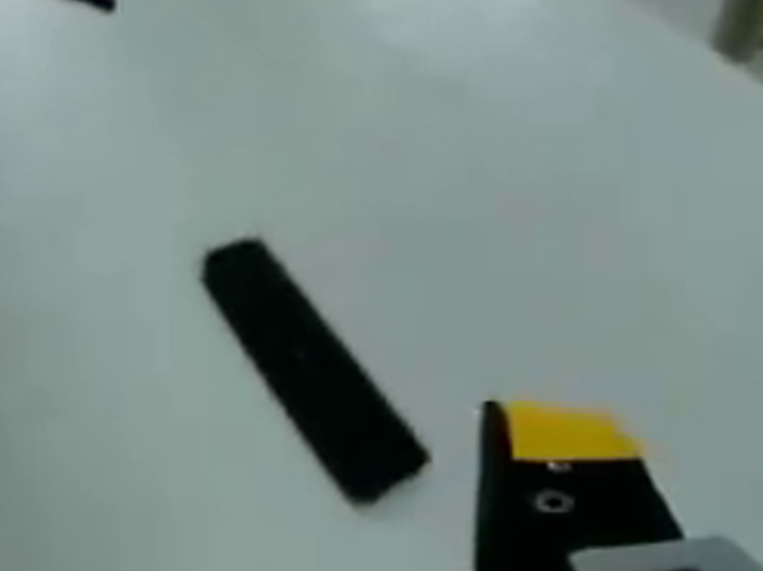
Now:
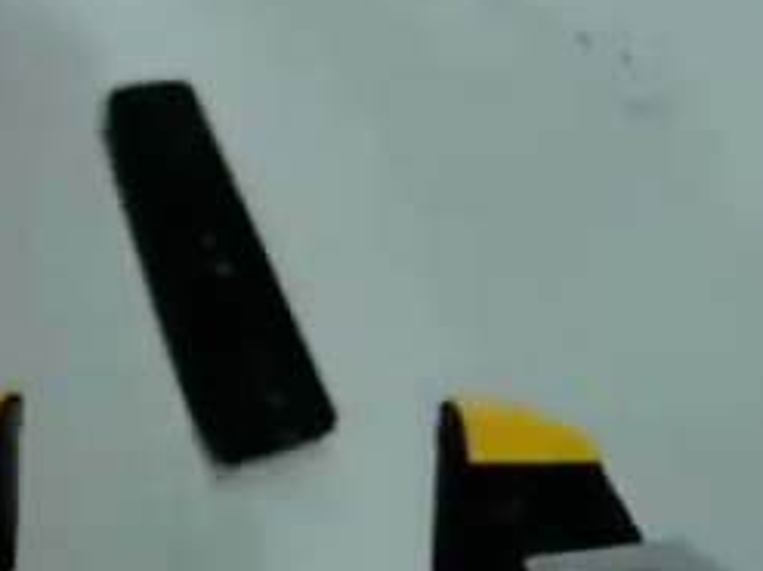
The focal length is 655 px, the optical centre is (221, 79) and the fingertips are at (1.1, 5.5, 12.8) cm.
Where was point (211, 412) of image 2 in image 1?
[338, 464]
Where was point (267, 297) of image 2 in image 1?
[346, 368]
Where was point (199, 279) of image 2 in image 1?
[290, 363]
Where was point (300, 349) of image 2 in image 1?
[382, 403]
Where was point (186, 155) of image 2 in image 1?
[270, 287]
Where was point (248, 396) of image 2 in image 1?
[359, 448]
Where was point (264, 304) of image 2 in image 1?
[345, 373]
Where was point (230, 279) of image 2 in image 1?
[306, 359]
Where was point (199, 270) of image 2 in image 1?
[287, 356]
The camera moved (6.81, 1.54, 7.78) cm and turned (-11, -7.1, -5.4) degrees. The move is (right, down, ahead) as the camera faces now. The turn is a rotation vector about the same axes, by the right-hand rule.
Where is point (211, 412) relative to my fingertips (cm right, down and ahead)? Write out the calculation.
In image 1: (338, 464)
Lens distortion: too large to triangulate
Depth ≈ 17.5 cm
Right of the camera ≈ -0.3 cm
Down from the camera ≈ 9.8 cm
From the fingertips = (right, down, depth) − fingertips = (-0.3, 9.8, 17.5) − (1.1, 5.5, 12.8) = (-1.4, 4.3, 4.7) cm
Between the fingers? no
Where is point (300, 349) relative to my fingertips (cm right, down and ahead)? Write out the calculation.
In image 1: (382, 403)
Lens distortion: too large to triangulate
Depth ≈ 19.0 cm
Right of the camera ≈ 2.4 cm
Down from the camera ≈ 8.4 cm
From the fingertips = (right, down, depth) − fingertips = (2.4, 8.4, 19.0) − (1.1, 5.5, 12.8) = (1.3, 2.9, 6.2) cm
Between the fingers? no
